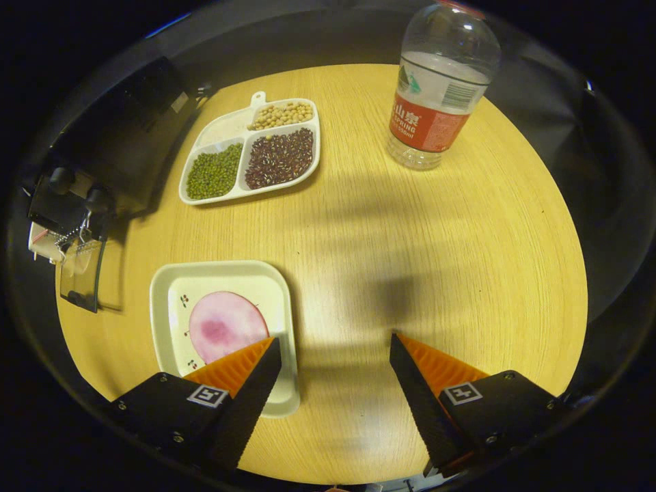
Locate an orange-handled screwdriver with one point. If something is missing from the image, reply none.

none

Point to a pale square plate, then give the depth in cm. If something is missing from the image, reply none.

215,279, 17.1 cm

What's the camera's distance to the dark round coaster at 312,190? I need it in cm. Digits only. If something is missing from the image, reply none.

none

